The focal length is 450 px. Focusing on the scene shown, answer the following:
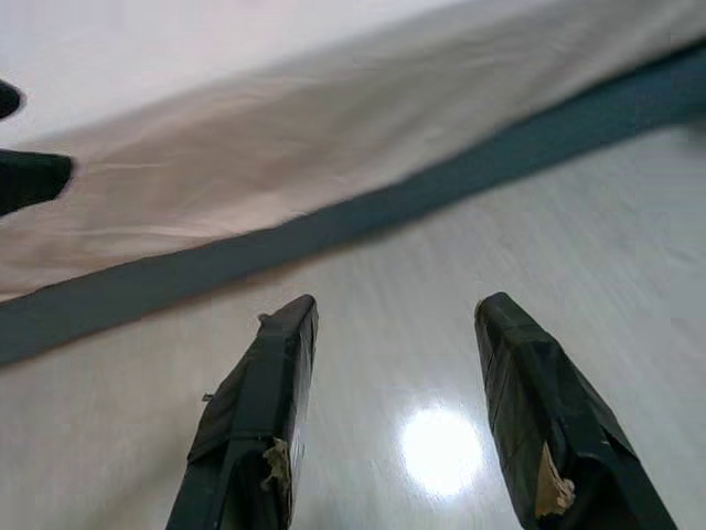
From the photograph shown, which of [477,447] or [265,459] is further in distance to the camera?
[477,447]

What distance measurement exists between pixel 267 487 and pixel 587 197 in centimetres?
97.1

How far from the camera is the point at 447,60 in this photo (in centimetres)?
52.5

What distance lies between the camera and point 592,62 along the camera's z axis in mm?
600

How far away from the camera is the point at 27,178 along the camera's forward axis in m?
0.25

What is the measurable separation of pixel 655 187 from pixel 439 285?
1.643ft

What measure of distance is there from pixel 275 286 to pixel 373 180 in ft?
1.04

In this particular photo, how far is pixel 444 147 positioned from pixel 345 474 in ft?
1.65

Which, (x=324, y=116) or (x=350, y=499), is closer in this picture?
(x=324, y=116)

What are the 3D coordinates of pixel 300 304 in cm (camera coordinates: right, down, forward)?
(-1.1, 0.9, 9.6)

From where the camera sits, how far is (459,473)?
0.66 meters

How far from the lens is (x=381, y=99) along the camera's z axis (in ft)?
1.77

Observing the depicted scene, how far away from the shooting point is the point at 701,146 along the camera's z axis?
0.93m

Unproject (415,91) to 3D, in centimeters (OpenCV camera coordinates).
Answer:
(7.7, -20.8, 54.5)

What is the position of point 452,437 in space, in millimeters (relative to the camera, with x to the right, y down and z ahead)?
(155, 271, 683)

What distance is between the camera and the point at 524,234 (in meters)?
0.85

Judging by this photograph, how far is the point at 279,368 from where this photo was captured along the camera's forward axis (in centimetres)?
7.3

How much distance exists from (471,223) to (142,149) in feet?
1.98

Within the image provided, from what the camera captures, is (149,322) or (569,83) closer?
(569,83)

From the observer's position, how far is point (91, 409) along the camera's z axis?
783 mm

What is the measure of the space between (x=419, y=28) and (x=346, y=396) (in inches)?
21.21

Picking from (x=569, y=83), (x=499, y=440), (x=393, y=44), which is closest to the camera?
(x=499, y=440)

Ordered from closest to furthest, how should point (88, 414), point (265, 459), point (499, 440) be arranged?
point (265, 459) < point (499, 440) < point (88, 414)
